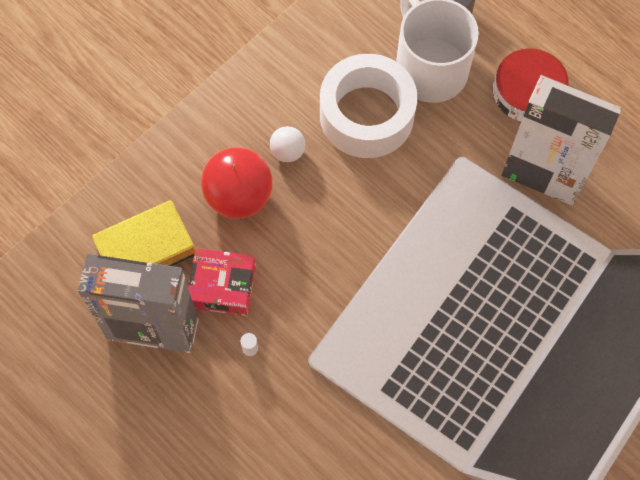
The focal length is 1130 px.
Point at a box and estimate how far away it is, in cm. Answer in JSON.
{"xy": [559, 140], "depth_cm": 118.6}
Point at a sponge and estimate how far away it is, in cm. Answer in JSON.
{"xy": [148, 238], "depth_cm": 125.4}
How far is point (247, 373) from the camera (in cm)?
122.9
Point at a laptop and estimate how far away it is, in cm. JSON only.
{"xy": [496, 336], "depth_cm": 123.2}
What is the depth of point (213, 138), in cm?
133.1
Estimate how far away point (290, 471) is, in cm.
119.1
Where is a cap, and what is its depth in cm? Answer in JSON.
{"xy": [249, 344], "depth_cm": 120.9}
